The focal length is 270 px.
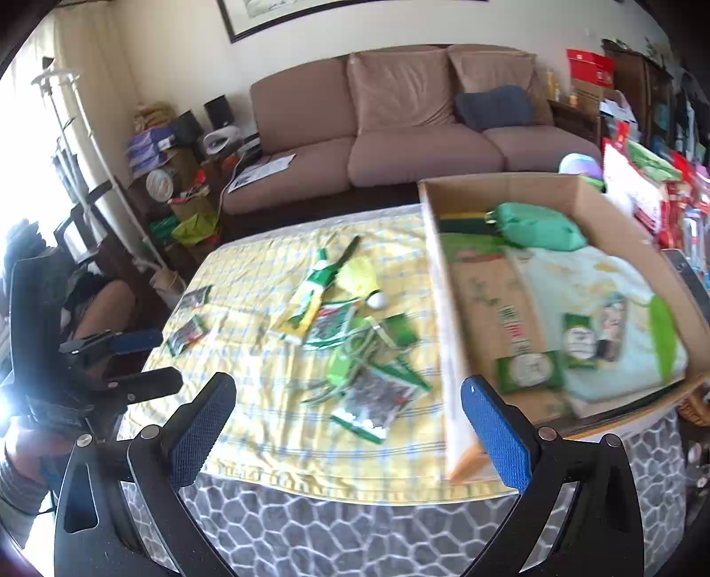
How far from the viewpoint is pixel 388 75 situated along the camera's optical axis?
1072mm

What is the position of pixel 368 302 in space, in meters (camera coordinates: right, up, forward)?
(0.028, -0.011, 0.399)

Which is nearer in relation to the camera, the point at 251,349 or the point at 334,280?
the point at 251,349

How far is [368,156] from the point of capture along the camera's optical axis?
1003mm

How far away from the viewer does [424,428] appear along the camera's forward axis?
0.862 feet

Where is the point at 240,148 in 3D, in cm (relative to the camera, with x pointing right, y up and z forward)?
(-58.8, 79.4, 124.6)

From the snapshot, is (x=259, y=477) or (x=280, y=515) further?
(x=259, y=477)

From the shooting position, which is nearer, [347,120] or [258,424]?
[258,424]

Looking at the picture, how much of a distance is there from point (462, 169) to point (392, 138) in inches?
14.40

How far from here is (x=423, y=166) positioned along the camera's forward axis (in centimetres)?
93.2

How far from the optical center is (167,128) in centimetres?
129.0

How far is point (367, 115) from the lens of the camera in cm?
120.8

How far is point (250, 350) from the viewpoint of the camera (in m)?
0.40

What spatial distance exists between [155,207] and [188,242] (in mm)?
562

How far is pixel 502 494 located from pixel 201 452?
27.6 cm

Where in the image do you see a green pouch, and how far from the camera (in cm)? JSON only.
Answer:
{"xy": [537, 226], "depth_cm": 27.8}

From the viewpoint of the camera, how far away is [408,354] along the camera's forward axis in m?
0.34

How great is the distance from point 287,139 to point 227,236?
0.67 metres
